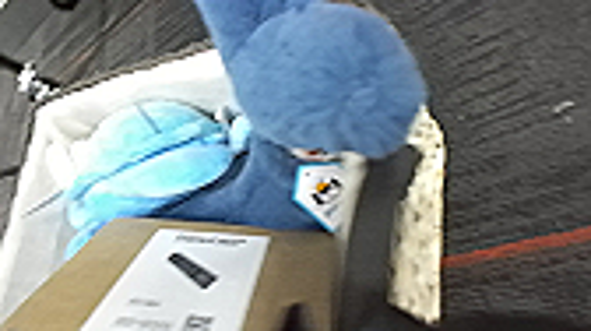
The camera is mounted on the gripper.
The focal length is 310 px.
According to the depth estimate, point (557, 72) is 24.1 cm from the camera.
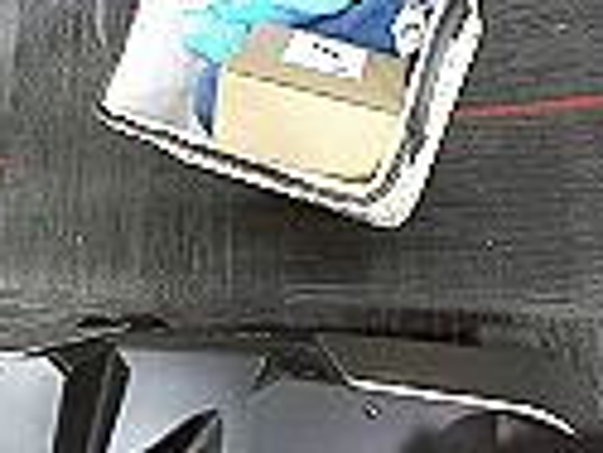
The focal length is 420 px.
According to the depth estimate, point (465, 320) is 50.9 cm from the camera.
